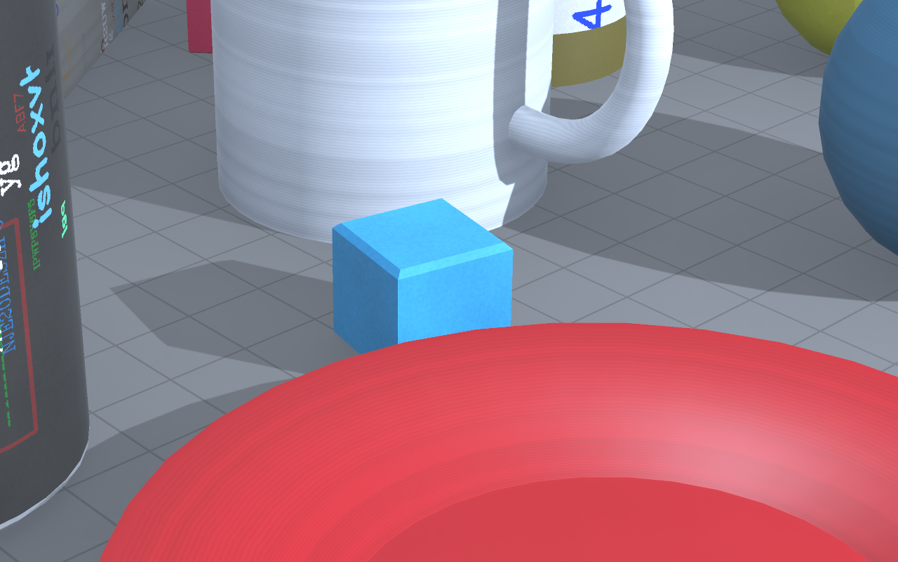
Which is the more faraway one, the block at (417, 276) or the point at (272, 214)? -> The point at (272, 214).
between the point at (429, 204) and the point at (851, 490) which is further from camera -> The point at (429, 204).
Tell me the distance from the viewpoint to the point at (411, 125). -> 43.6 cm.
